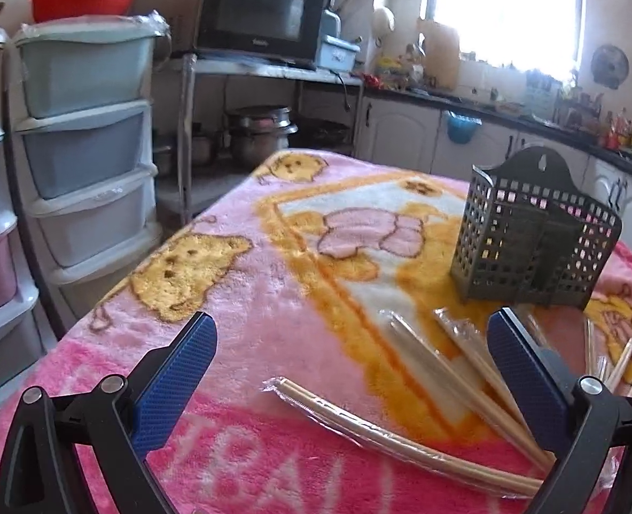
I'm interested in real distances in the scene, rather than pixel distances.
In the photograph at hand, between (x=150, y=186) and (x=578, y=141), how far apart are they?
1.79m

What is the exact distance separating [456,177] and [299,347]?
1555 mm

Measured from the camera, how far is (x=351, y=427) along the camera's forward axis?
17.9 cm

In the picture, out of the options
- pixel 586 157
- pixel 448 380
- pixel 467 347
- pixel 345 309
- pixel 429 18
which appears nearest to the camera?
pixel 448 380

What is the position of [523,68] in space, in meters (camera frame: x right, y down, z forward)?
(1.315, -1.193, 1.544)

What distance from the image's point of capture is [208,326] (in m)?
0.11

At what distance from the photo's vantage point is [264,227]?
407 millimetres

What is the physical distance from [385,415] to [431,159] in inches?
62.42

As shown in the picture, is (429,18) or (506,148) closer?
(506,148)

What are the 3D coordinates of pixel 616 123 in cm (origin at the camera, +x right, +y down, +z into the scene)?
(164.0, -69.6, 111.9)

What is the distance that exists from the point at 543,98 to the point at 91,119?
2248mm

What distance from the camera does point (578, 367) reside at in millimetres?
216

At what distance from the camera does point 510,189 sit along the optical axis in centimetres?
30.9

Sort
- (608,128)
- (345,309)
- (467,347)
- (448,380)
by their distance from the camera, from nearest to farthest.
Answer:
(448,380)
(467,347)
(345,309)
(608,128)

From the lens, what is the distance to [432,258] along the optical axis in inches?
14.84

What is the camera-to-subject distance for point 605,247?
0.25 m

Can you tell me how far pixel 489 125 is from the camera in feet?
4.42

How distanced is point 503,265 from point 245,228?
0.30 meters

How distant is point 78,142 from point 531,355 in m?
0.70

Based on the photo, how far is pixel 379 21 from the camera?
159.5 centimetres

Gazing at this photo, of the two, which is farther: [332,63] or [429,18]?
[429,18]

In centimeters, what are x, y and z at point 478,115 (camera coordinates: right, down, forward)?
(78.1, -67.6, 135.0)

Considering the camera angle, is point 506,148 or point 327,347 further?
point 506,148
